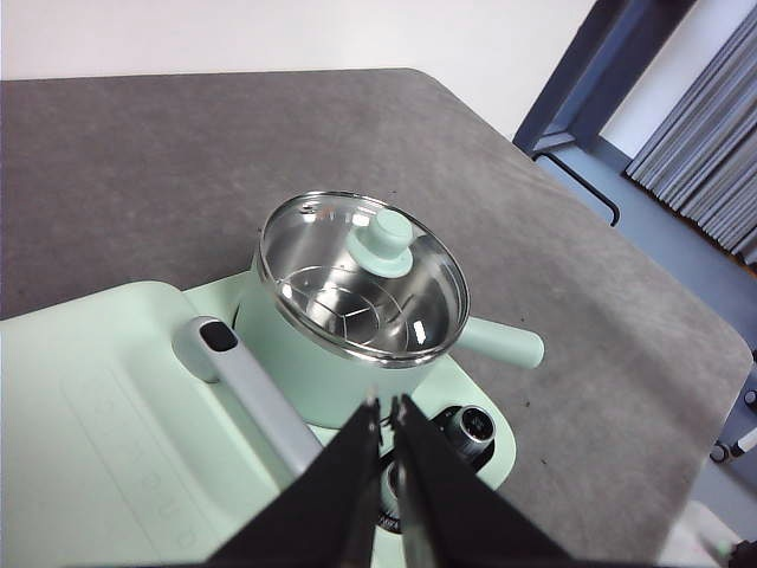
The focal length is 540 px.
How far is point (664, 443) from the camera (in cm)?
60.2
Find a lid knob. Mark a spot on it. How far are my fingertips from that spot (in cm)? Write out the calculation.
Where the fingertips would meet: at (391, 413), depth ≈ 12.3 cm
Lid knob: at (376, 245), depth ≈ 35.2 cm
Forward = object depth − fingertip depth = 35.2 − 12.3 = 22.9 cm
Right of the fingertips ≈ -0.8 cm
Down from the fingertips ≈ -5.5 cm
Distance = √(forward² + right² + down²) = √(22.9² + (-0.8)² + (-5.5)²) = 23.6 cm
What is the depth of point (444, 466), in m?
0.088
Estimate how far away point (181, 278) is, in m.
0.492
